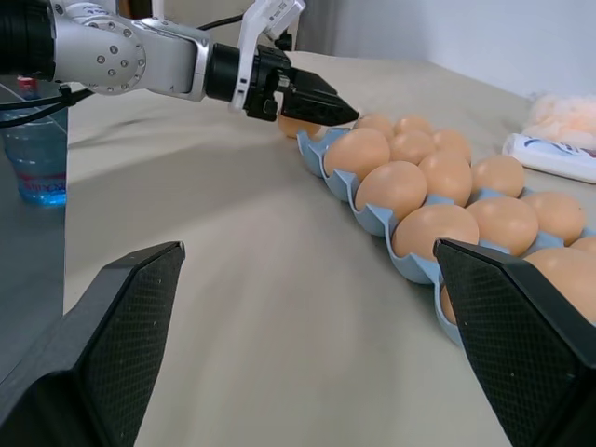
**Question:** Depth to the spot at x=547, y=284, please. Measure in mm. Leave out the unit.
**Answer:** 71

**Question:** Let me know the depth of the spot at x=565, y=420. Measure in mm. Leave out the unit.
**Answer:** 59

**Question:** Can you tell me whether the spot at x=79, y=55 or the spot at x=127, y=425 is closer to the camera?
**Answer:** spot at x=127, y=425

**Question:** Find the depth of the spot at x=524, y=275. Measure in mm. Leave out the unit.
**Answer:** 73

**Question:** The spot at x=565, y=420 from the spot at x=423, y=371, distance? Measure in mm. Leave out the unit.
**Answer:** 125

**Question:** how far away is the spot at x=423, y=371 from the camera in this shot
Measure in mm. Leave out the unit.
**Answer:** 176

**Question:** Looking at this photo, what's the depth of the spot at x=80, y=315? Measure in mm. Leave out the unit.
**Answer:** 64

